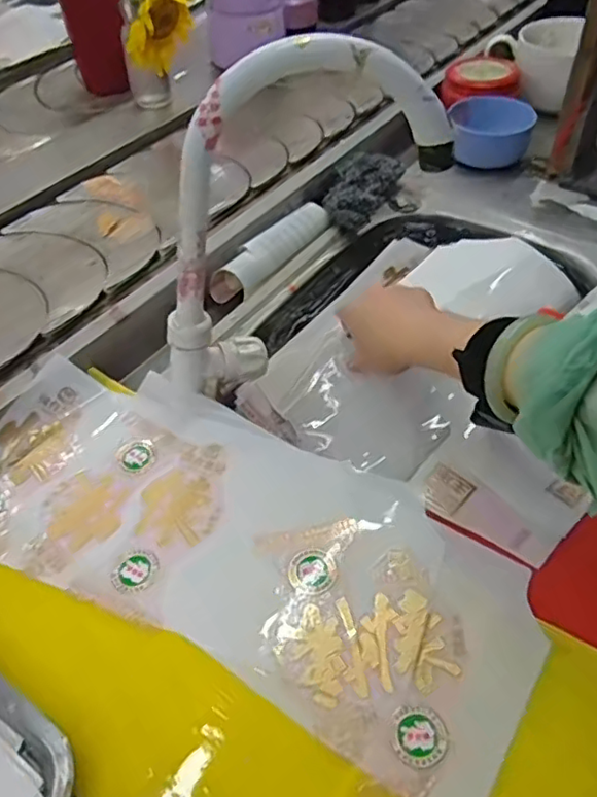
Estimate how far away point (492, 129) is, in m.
0.78
